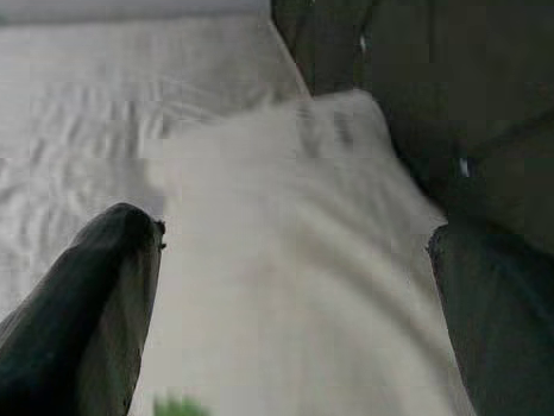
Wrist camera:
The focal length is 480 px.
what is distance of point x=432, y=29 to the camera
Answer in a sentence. In camera coordinates, point x=432, y=29 has a depth of 0.475 meters.
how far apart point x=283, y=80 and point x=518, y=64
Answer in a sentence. As the crow flies, point x=283, y=80 to point x=518, y=64 is 0.615 meters.
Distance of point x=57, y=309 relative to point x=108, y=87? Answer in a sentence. The segment joining point x=108, y=87 and point x=57, y=309 has a length of 0.925 meters.
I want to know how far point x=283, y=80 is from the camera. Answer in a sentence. The distance from the camera to point x=283, y=80 is 0.936 meters.
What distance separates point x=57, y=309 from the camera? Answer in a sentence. In camera coordinates, point x=57, y=309 has a depth of 0.063 meters.
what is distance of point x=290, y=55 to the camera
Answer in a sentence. In camera coordinates, point x=290, y=55 has a depth of 1.012 meters.
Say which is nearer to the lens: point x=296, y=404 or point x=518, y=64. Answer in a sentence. Of point x=296, y=404 and point x=518, y=64, nearest the camera position is point x=296, y=404.
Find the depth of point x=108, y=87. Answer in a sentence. From the lens, point x=108, y=87 is about 0.907 meters away.
